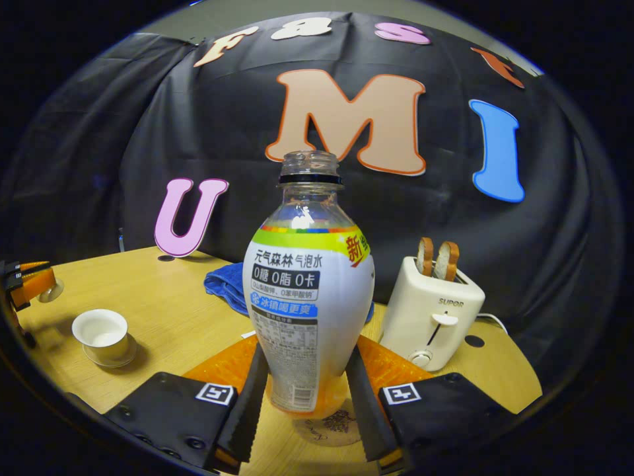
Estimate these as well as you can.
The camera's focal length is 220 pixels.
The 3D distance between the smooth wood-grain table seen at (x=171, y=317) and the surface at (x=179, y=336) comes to 2.5 inches.
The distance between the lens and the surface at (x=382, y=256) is 20.4 inches.
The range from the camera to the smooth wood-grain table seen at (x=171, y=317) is 11.6 inches.
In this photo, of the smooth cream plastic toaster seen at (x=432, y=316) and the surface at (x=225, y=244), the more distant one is the surface at (x=225, y=244).
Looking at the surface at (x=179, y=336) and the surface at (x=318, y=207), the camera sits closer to the surface at (x=318, y=207).
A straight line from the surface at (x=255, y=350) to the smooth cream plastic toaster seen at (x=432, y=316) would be 8.7 inches long.
